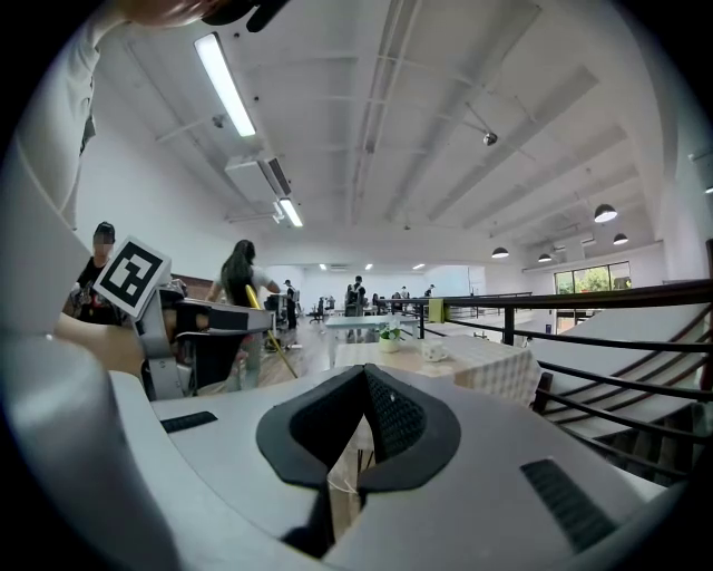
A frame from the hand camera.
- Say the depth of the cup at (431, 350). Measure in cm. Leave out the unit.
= 71.1
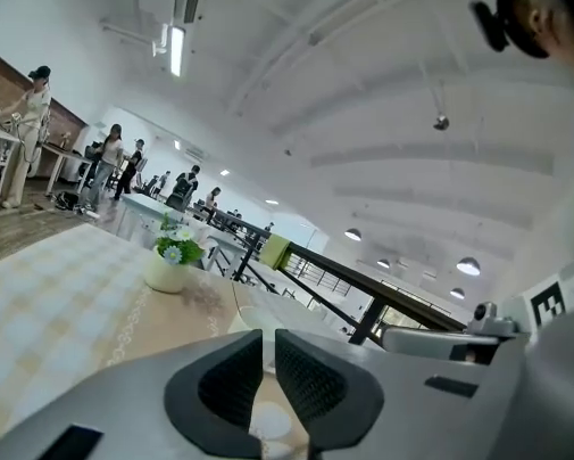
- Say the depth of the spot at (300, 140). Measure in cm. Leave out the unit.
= 411.9
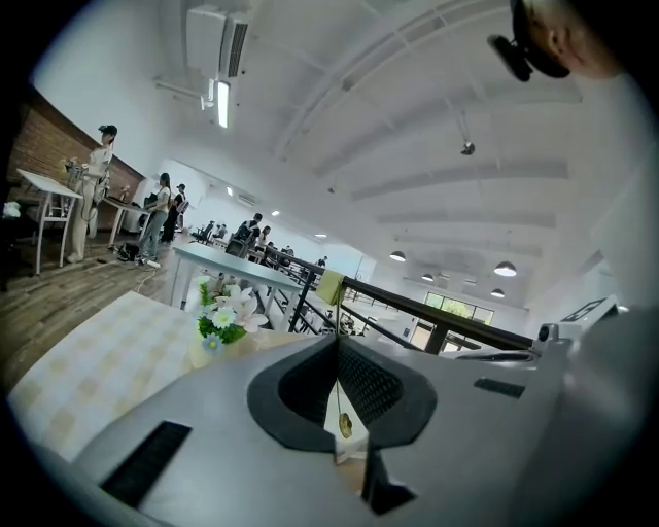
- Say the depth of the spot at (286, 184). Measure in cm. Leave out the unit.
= 387.0
